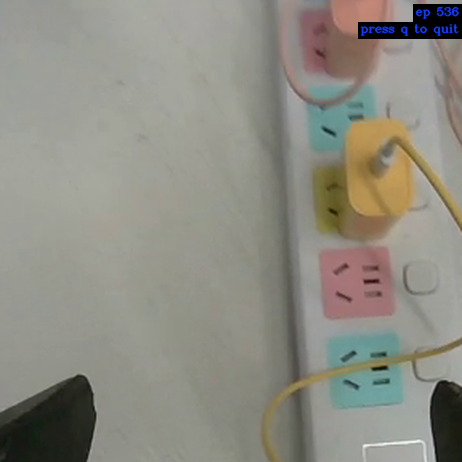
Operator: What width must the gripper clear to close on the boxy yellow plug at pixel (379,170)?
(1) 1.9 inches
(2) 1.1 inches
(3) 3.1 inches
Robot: 2
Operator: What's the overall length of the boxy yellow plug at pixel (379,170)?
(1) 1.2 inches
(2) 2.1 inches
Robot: 2
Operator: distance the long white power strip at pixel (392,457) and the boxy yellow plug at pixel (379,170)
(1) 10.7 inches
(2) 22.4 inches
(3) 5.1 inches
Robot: 3
